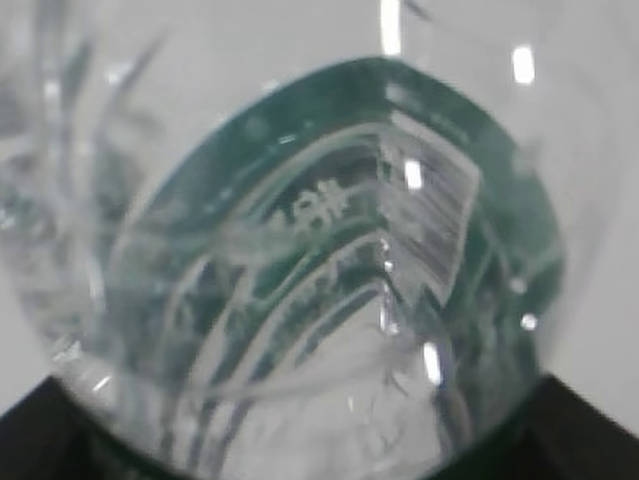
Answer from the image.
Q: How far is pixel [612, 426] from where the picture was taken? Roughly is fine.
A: 9 cm
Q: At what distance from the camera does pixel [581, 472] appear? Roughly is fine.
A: 8 cm
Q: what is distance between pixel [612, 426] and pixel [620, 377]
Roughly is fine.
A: 24 cm
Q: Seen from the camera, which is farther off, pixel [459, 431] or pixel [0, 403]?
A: Pixel [0, 403]
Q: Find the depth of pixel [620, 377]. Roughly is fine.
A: 30 cm
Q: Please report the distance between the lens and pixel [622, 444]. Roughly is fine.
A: 8 cm
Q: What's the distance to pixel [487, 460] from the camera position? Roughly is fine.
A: 10 cm
